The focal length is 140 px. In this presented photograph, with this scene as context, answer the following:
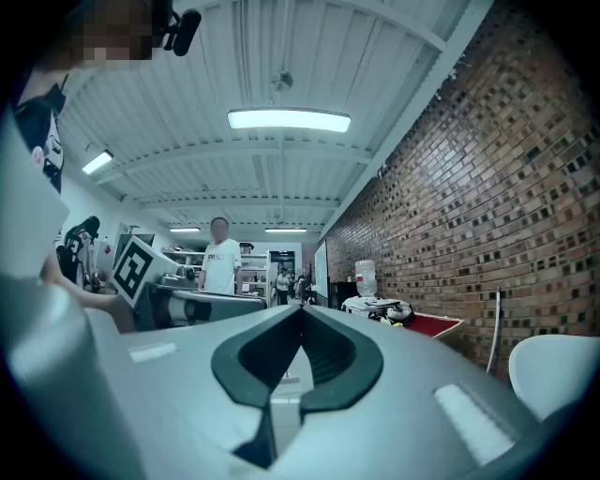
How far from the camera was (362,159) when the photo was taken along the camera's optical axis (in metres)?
1.841

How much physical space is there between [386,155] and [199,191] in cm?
355.5

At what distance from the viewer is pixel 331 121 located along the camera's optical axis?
43.27 inches

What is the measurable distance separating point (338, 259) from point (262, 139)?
2.725 m

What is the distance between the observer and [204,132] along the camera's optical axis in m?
1.382

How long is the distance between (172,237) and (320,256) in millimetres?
5171

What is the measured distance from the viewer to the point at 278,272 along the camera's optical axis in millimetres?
4768

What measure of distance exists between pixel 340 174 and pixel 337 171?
0.132 meters

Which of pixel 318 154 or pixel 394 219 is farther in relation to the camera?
pixel 318 154

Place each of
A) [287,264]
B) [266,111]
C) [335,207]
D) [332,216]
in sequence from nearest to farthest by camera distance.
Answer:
[266,111]
[335,207]
[332,216]
[287,264]

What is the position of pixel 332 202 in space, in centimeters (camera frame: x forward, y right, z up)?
(327.1, 64.7, 85.1)

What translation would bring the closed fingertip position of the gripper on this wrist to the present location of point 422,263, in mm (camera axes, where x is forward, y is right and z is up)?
(948, 1067, -184)

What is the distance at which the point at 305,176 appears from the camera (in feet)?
8.186

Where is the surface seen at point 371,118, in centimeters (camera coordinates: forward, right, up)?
(135.1, 82.7, 148.4)

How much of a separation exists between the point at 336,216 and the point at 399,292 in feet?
7.674

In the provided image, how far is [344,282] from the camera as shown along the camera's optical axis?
2.099m

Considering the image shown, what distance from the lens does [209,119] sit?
4.027ft

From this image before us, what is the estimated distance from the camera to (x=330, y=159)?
2.097 metres

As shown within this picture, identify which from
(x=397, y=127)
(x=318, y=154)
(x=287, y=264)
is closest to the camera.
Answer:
(x=397, y=127)

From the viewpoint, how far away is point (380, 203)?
1.695 metres

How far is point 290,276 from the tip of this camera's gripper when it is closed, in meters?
4.849

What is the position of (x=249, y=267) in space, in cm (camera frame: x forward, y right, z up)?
(402.1, -165.4, -89.6)

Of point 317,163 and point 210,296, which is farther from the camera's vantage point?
point 317,163

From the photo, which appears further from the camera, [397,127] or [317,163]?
[317,163]

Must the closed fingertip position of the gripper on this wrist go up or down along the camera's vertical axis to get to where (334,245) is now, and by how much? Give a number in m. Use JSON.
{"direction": "down", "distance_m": 0.132}

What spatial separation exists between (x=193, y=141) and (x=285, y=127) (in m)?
1.325

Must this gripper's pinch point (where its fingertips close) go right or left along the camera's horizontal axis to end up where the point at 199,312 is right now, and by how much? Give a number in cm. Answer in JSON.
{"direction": "left", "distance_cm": 9.6}
